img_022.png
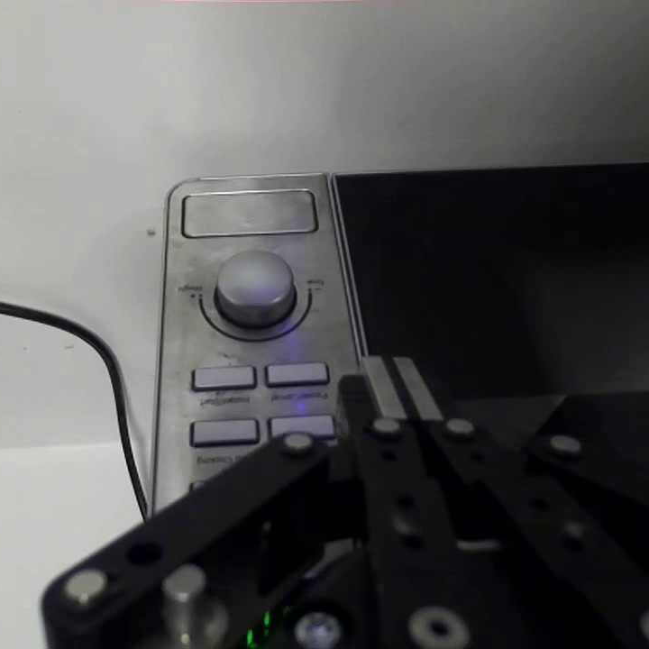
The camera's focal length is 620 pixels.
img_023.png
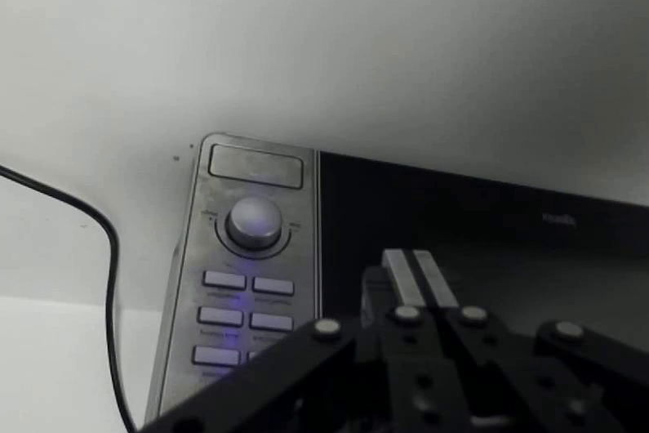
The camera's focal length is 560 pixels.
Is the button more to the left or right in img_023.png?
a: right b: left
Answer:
b
